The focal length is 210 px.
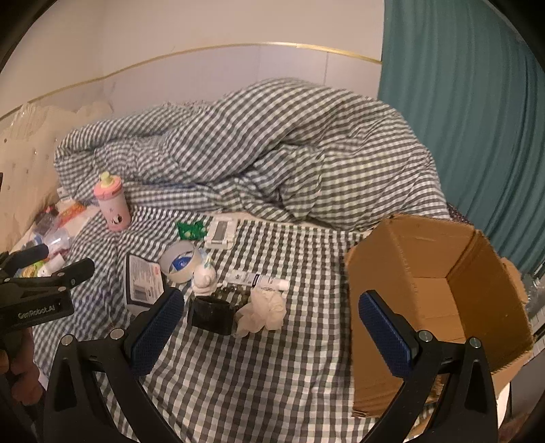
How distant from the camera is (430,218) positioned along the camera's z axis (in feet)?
0.938

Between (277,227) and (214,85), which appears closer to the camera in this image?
(277,227)

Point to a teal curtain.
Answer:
(477, 102)

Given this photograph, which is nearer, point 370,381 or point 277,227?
point 370,381

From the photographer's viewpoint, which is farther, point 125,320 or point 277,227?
point 277,227

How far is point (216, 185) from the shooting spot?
513 millimetres

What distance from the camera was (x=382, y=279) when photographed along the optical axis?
24.1 cm

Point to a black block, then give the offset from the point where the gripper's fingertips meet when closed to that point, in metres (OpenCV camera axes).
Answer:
(213,313), offset (-0.087, 0.087, 0.152)

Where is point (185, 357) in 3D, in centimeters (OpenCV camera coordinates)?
(-12.9, 19.2, 25.0)

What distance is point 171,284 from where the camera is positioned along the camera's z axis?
0.355 metres

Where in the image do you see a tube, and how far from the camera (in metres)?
(257, 279), 0.368 metres

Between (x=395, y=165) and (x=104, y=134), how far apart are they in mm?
823

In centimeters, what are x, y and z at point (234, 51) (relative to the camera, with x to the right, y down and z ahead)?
(-22.6, -105.4, 91.3)

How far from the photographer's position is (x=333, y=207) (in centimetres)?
43.8

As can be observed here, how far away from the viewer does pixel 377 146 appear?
42.1 cm

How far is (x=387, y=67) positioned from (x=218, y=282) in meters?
1.427

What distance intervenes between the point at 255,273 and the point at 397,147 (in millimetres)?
436

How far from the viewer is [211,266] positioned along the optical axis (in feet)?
1.078

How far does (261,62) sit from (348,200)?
1074 mm

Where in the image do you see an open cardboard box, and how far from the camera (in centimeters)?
[439, 283], 34.5 centimeters

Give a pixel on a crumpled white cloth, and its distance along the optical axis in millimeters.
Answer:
[264, 308], 291 millimeters

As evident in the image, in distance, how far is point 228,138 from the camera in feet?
1.407
